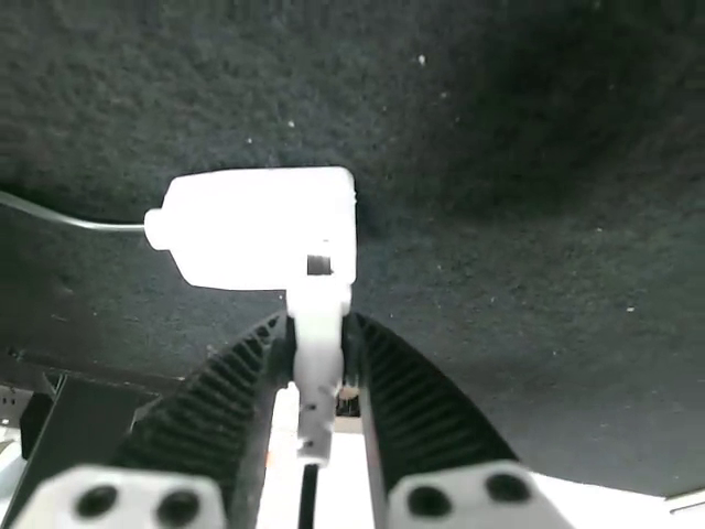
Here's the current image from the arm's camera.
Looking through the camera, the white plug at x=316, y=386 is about 127 mm away.
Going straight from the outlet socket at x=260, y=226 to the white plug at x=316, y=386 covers 43 mm.
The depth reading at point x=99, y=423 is 226 mm.
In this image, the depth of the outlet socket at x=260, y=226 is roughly 129 mm.
